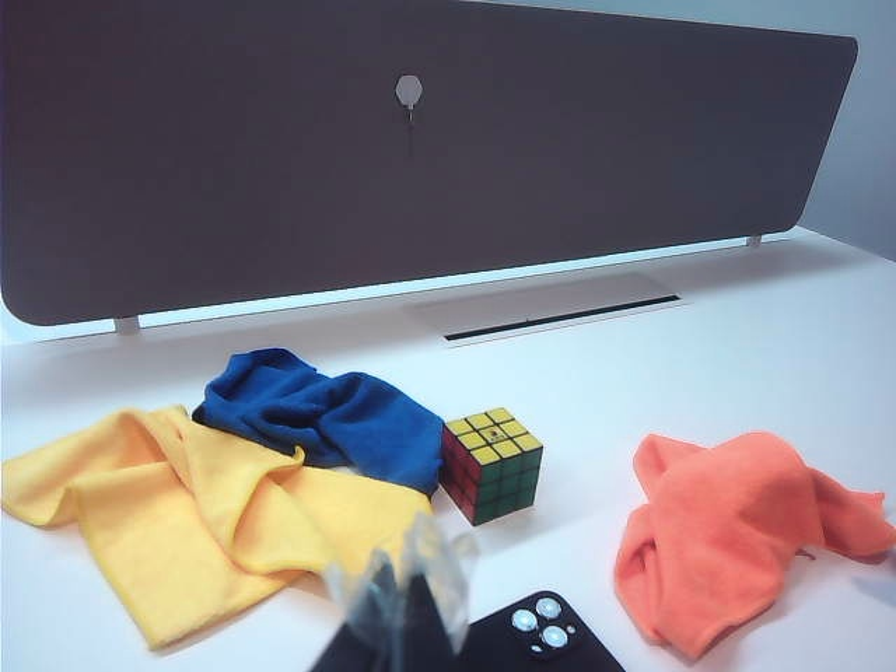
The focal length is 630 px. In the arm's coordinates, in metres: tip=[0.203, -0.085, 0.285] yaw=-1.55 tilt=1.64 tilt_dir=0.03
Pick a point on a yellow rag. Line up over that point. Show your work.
Yellow rag: at (182, 510)
Where the gripper would land: below the image
Gap right in the image ≈ -0.185 m
Gap up in the image ≈ 0.291 m
Image right, in the arm's axes = (cos(yaw), sin(yaw)) = (cos(-1.55), sin(-1.55)) = (0.021, -1.000)
Image up, in the arm's axes = (-sin(yaw), cos(yaw)) = (1.000, 0.021)
Move = gap right * image right + gap up * image up = -0.185 * (0.021, -1.000) + 0.291 * (1.000, 0.021) = (0.287, 0.191) m
Goal = tip + move = (0.203, -0.085) + (0.287, 0.191) = (0.490, 0.106) m
Distance to move = sqrt(0.287^2 + 0.191^2) = 0.345 m
Lined up before the move (within 0.02 m)? 0.345 >= 0.02, so no
